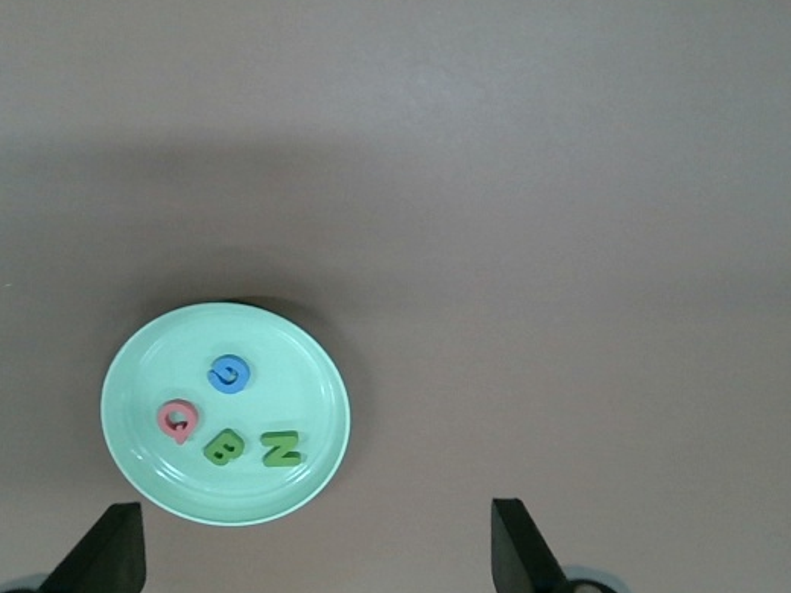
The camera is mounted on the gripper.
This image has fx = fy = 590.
fingertips to the green plate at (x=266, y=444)	0.344 m
